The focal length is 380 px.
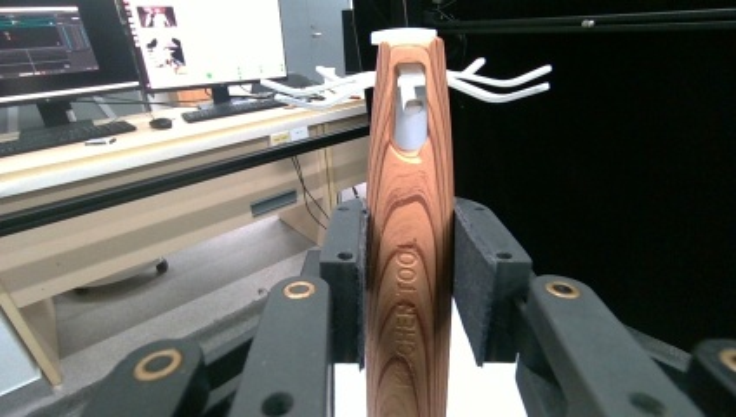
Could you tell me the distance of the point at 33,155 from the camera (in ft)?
3.812

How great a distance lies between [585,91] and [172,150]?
127.8 cm

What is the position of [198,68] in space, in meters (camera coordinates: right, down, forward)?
(-0.713, -0.589, 1.576)

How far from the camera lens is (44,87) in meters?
1.318

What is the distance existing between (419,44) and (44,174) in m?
1.344

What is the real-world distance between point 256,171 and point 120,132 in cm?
48.8

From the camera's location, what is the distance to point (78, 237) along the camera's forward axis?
1204 millimetres

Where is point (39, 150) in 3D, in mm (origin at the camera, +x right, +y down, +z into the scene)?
(-1061, -189, 1204)

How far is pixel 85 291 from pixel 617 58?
7.334ft

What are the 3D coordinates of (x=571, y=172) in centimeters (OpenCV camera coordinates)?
(61.5, -10.9, 113.3)

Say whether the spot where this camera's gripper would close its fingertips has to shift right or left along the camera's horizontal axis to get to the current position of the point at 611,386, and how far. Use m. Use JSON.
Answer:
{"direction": "right", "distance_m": 0.022}

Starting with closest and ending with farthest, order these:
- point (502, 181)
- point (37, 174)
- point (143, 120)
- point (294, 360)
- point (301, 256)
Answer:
point (294, 360)
point (37, 174)
point (502, 181)
point (143, 120)
point (301, 256)

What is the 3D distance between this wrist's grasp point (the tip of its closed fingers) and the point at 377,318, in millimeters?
26

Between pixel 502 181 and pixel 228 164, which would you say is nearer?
pixel 228 164

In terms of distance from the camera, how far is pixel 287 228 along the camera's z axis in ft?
7.233

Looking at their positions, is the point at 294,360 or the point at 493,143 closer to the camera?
the point at 294,360

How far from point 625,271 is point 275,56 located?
5.331 ft

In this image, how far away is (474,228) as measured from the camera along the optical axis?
9.0 cm

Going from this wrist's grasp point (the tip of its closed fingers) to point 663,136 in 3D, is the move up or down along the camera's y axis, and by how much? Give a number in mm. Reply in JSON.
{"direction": "up", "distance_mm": 187}

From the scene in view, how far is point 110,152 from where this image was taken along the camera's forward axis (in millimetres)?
1182

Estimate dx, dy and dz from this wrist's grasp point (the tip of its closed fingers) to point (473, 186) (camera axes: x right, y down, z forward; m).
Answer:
(0.391, -0.092, 1.331)

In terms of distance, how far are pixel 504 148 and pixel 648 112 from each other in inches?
16.60

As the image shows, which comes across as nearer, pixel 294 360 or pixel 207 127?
pixel 294 360

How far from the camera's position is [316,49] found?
16.133 ft

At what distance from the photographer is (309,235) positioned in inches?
81.09

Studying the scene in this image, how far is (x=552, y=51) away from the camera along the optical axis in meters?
1.049

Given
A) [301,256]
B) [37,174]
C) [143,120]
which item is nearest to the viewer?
[37,174]
